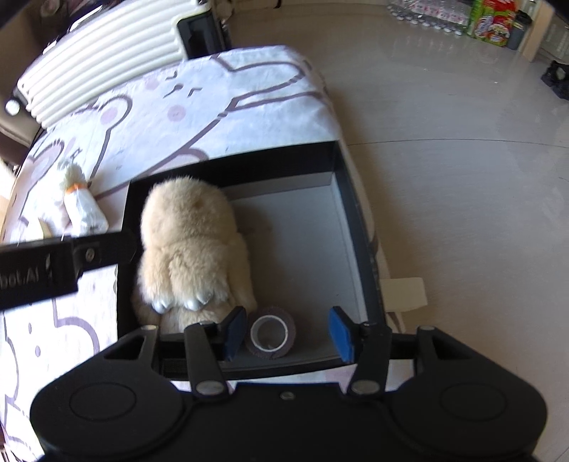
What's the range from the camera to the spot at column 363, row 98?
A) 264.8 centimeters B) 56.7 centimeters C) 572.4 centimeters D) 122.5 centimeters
B
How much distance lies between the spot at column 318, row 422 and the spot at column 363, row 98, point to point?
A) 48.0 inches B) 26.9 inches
B
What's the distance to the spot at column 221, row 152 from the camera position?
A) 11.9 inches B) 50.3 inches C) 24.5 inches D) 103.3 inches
A
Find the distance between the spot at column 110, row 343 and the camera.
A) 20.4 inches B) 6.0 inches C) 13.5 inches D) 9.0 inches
D
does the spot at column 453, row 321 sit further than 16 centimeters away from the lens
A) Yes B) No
A
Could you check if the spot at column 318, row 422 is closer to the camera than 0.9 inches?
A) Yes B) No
B
